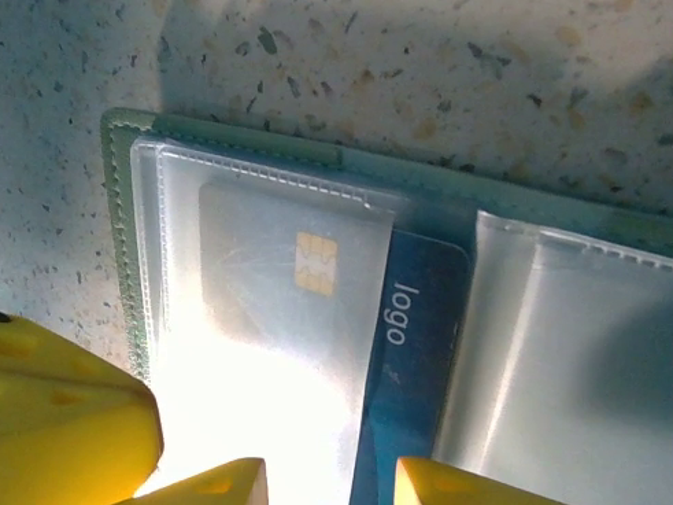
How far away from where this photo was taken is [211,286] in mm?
112

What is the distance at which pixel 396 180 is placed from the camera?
0.090m

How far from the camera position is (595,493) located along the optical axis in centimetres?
8.3

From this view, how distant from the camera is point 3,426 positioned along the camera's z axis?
70 mm

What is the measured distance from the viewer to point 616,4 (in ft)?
0.231

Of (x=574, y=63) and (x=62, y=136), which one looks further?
(x=62, y=136)

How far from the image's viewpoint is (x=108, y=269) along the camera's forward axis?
0.147m

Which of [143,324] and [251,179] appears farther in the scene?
[143,324]

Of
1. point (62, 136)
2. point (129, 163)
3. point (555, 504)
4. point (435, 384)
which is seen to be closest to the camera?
point (555, 504)

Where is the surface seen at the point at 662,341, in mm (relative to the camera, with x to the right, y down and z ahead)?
(44, 12, 73)

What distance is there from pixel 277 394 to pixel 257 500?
3.4 centimetres

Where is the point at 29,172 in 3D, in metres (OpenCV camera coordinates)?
(-0.088, -0.023, 0.153)

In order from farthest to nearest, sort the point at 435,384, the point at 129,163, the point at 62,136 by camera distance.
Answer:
the point at 62,136
the point at 129,163
the point at 435,384

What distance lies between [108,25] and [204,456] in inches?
4.14

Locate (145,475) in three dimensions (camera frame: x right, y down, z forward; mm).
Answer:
(-33, 39, 90)

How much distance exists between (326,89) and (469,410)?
0.200ft

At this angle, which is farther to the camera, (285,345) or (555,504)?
(285,345)

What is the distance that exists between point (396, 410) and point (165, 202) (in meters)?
0.063

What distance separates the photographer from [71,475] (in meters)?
0.076

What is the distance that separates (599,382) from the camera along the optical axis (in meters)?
0.078

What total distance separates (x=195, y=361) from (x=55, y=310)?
75 millimetres

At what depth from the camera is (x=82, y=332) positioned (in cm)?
16.5
